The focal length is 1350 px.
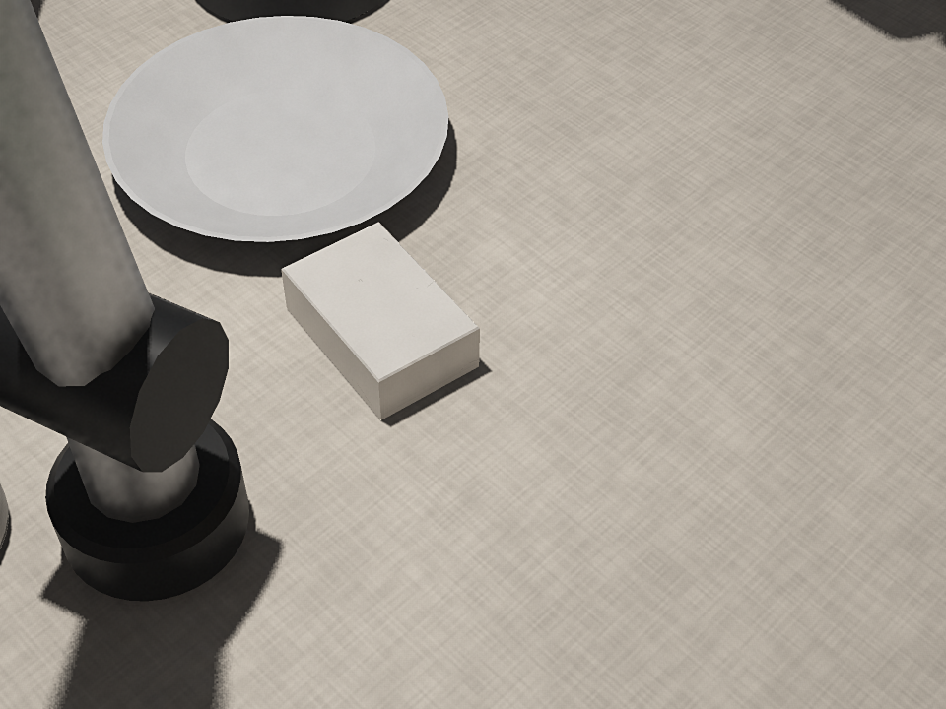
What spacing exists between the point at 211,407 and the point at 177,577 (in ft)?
0.241

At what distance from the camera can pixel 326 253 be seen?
596 mm

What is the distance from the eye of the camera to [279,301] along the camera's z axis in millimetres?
614

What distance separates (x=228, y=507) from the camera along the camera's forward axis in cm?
50.4

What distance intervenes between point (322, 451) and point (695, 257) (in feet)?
0.664

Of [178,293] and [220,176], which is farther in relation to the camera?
[220,176]

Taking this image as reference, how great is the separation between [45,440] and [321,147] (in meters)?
0.207

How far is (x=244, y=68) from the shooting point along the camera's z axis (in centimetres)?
70.5

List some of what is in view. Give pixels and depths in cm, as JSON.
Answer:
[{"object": "box", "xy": [381, 319], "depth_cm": 57.1}]

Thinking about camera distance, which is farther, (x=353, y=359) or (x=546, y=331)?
(x=546, y=331)

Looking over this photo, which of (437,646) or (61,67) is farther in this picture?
(61,67)

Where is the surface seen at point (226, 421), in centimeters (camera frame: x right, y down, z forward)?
(-10.4, 2.9, 57.0)

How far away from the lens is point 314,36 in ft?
2.328

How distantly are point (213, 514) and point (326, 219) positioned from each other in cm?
18.1

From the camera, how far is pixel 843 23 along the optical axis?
2.472ft

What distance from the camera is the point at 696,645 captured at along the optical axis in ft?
1.657

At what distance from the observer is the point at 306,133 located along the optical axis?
68.2 cm

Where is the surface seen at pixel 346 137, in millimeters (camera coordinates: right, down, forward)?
(-64, -110, 681)
